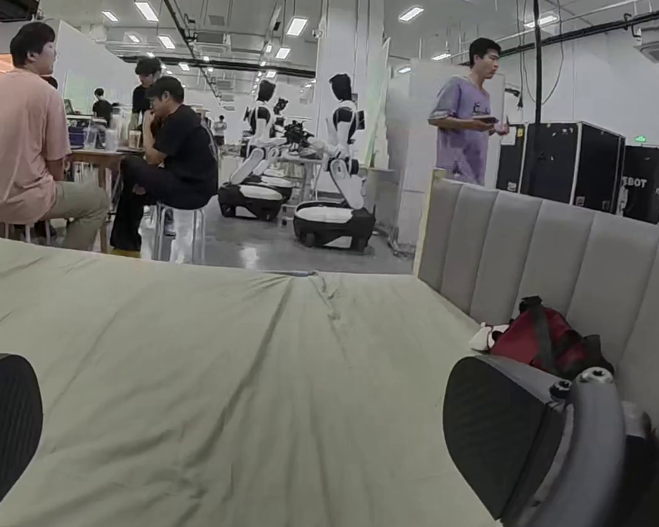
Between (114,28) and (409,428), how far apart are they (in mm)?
8885

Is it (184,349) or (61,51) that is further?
(61,51)

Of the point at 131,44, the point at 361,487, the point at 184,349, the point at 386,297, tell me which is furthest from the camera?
the point at 131,44

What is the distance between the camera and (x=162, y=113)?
5.777 feet

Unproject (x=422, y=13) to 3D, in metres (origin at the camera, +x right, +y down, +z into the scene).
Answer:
(2.206, -4.934, 6.159)

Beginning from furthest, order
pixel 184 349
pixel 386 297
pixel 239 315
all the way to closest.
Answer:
pixel 386 297
pixel 239 315
pixel 184 349

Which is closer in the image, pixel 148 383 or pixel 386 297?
pixel 148 383

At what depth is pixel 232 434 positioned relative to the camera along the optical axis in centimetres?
48.8

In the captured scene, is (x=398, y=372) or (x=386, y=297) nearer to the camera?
(x=398, y=372)

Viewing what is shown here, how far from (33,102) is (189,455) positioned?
4.997 ft

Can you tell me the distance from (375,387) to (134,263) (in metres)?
0.778

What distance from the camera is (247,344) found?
727mm

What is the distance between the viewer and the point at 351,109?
2875 mm

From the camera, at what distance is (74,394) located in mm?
450

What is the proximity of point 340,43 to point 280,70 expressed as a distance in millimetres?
2001

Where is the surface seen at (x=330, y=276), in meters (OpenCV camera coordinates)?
(0.005, 0.043, 1.208)

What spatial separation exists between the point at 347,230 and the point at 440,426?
101.10 inches

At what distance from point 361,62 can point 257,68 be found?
261.5cm

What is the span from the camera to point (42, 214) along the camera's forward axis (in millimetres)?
1234

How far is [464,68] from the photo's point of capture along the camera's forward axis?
2.882m

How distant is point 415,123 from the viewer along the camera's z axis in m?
3.037

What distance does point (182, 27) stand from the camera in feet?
20.740

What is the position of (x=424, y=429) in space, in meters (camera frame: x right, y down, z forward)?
(0.165, 0.277, 0.565)
